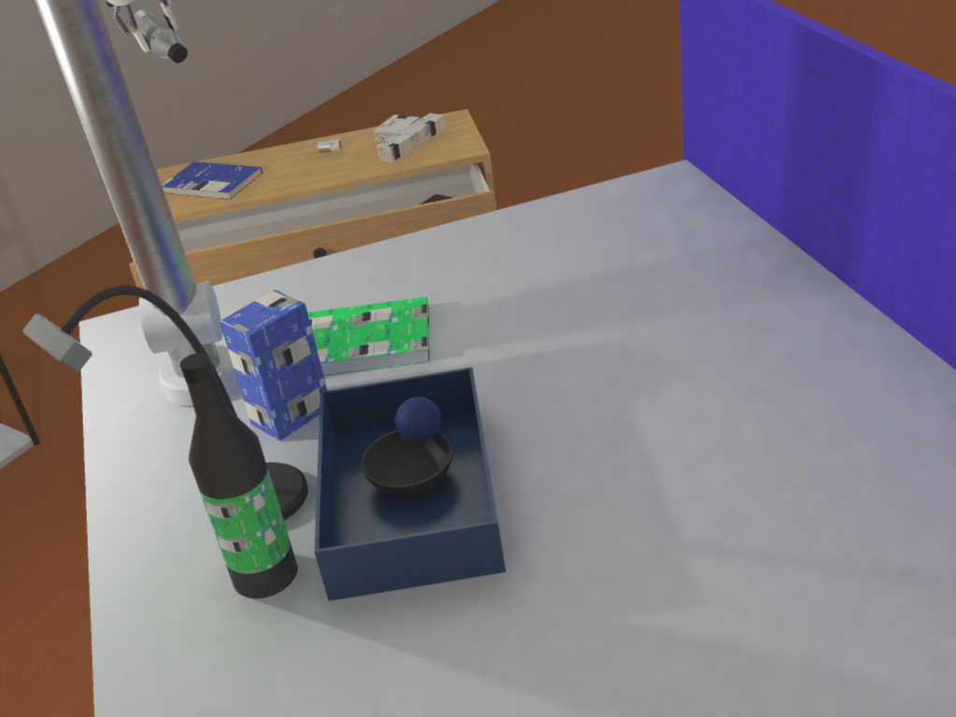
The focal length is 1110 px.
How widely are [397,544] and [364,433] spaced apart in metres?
0.301

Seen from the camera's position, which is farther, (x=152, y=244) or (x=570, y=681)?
(x=152, y=244)

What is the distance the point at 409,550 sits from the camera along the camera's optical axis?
1.202 metres

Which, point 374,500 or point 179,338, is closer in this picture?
point 374,500

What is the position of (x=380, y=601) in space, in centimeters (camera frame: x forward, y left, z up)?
(122.2, 10.8, -26.8)

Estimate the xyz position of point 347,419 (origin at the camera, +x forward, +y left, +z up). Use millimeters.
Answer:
(1463, 172, -81)

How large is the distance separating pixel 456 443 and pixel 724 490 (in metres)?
0.344

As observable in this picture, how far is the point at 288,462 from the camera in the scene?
4.749 ft

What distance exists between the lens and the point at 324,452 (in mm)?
1355

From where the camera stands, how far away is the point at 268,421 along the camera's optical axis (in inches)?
58.30

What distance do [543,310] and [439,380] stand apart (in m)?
0.293

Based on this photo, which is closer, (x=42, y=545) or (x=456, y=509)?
(x=456, y=509)

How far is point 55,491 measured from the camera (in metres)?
2.659

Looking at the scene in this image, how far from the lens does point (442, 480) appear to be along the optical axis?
4.507 feet

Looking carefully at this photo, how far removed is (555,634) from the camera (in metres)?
1.152

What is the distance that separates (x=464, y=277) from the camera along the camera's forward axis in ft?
5.853

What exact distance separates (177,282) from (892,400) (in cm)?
94.1
